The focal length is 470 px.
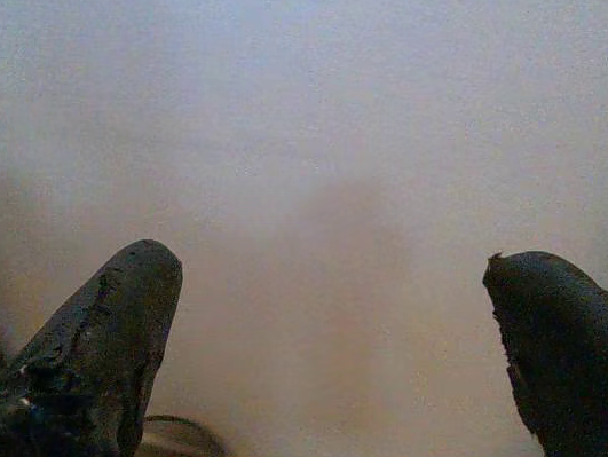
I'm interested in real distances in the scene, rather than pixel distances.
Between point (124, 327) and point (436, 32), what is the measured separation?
0.276 meters

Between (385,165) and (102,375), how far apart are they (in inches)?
12.15

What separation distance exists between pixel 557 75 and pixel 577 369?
0.265 metres

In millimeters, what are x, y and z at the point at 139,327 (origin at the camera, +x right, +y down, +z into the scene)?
(-27, 16, 75)

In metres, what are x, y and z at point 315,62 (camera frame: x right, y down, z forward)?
(0.008, -0.114, 0.318)

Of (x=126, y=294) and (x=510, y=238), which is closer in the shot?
(x=126, y=294)

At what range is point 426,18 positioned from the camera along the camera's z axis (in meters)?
0.282

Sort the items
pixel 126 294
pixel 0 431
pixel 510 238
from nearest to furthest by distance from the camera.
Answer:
pixel 0 431, pixel 126 294, pixel 510 238

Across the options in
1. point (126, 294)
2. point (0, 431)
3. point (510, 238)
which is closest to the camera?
point (0, 431)

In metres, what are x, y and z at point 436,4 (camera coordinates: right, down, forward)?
(0.079, -0.134, 0.275)

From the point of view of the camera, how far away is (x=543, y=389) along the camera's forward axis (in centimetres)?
8.2

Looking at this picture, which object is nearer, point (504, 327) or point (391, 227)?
point (504, 327)

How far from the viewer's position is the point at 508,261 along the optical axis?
0.095m

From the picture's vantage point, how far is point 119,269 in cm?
8.2

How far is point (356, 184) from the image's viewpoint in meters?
0.369

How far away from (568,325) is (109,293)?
2.93 inches

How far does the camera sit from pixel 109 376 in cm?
6.6

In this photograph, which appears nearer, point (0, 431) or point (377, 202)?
point (0, 431)

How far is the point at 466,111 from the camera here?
311mm

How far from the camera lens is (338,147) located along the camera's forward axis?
0.353 metres

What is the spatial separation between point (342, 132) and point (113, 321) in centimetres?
29.3

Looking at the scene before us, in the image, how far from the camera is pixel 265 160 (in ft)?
1.241
